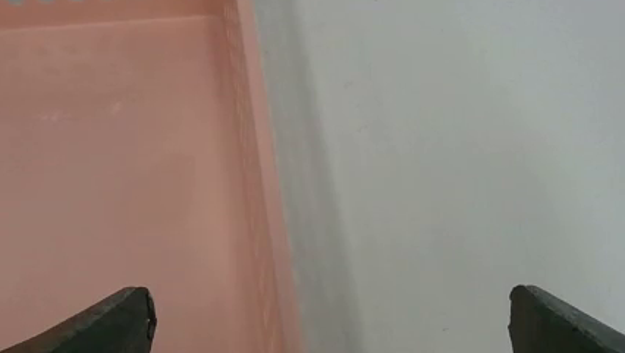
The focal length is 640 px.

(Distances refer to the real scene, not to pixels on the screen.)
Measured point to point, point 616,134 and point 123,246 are twenty-six centimetres apart.
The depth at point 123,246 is twenty-nine centimetres.
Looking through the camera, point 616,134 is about thirty-four centimetres away.
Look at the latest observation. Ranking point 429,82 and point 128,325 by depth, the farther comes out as point 429,82.
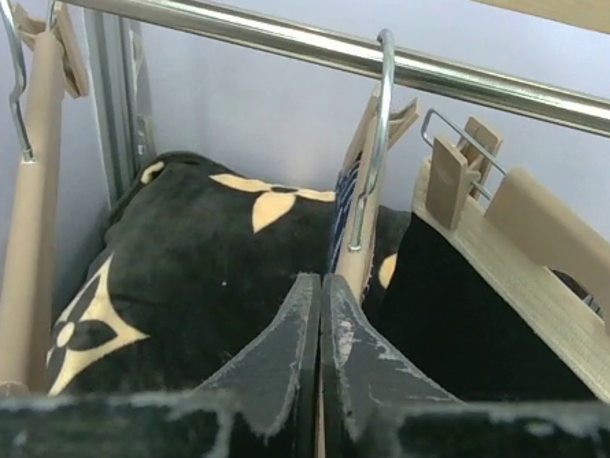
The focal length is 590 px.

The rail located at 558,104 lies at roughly sixteen centimetres from the camera.
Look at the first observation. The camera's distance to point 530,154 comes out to thirty-three centimetres.
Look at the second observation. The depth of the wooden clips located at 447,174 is twenty-seven centimetres.
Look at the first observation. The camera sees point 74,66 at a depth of thirty-four centimetres.
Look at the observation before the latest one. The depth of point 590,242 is thirty-one centimetres.
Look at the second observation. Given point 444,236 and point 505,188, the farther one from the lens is point 444,236.
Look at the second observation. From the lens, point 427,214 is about thirty-one centimetres away.
